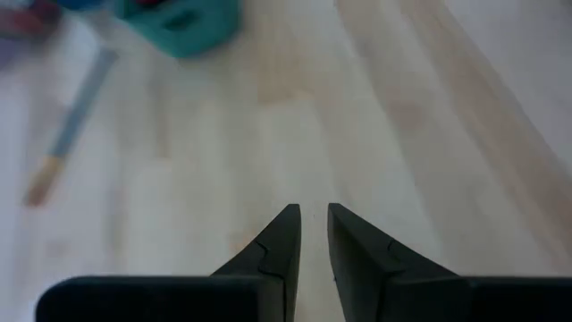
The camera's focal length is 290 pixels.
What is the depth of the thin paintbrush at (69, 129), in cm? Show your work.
Actual span ≈ 18.0 cm
Edge pixels: (30, 205), (111, 52)
Span in the image = √((111 - 30)² + (205 - 52)²) = 173 px
Distance from the camera = focal length · actual span / span in the image = 290 · 18.0 / 173 = 30.2 cm
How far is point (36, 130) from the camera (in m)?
0.318
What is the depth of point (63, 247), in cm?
25.2
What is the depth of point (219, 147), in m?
0.238
